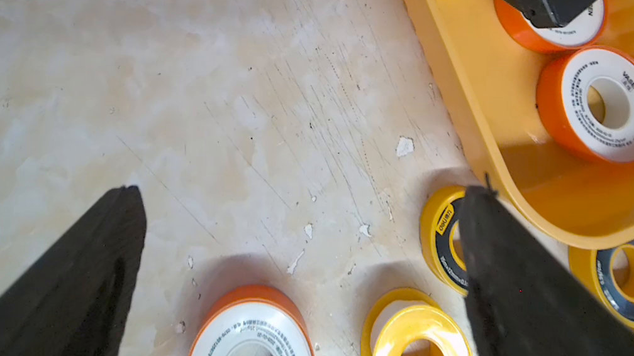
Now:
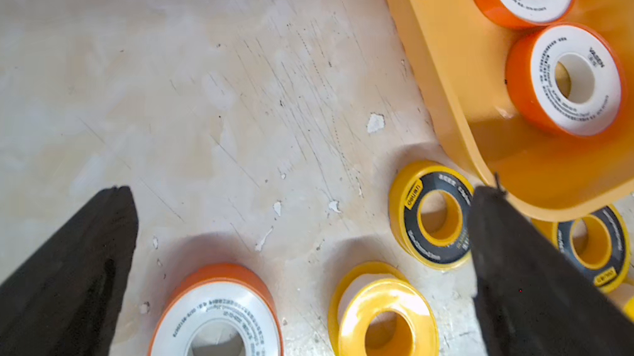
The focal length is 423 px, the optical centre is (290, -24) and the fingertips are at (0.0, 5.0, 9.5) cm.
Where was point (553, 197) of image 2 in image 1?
[589, 224]
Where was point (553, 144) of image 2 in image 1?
[588, 170]
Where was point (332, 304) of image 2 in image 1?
[365, 331]
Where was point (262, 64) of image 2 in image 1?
[292, 87]
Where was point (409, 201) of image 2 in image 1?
[441, 227]
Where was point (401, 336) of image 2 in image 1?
out of view
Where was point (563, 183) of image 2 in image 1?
[600, 210]
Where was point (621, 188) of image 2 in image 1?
out of view
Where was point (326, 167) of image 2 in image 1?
[356, 190]
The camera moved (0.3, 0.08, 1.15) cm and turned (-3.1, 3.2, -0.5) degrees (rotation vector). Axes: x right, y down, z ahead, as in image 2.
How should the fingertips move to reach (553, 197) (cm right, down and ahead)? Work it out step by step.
Match in image 1: (589, 224)
Lens distortion: small
Without the rotation = (589, 224) rotated by (3.1, -3.2, 0.5) degrees = (545, 188)
Parallax in y = 188 - 197 = -9 px, too small to triangulate
Depth: about 23.3 cm
Right of the camera: about 14.5 cm
Down from the camera: about 11.4 cm
From the fingertips = (right, down, depth) - fingertips = (14.5, 11.4, 23.3) - (0.0, 5.0, 9.5) = (14.5, 6.4, 13.8) cm
Between the fingers? no
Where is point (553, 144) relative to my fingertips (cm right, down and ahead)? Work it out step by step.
Match in image 1: (588, 170)
Lens distortion: small
Without the rotation = (588, 170) rotated by (3.1, -3.2, 0.5) degrees = (546, 139)
Parallax in x = 546 - 553 = -7 px, too small to triangulate
Depth: about 28.2 cm
Right of the camera: about 17.5 cm
Down from the camera: about 10.5 cm
From the fingertips = (right, down, depth) - fingertips = (17.5, 10.5, 28.2) - (0.0, 5.0, 9.5) = (17.5, 5.5, 18.7) cm
Between the fingers? no
